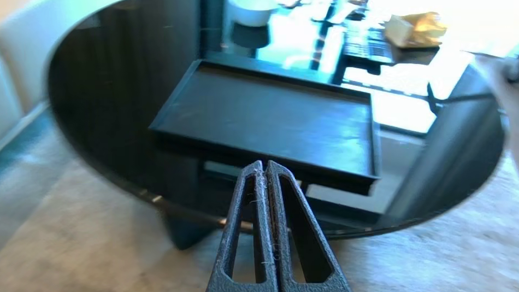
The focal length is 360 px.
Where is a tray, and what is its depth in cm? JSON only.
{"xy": [242, 115], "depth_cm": 62.8}
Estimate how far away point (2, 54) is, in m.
0.82
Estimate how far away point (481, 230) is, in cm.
106.5
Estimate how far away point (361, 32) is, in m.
0.92
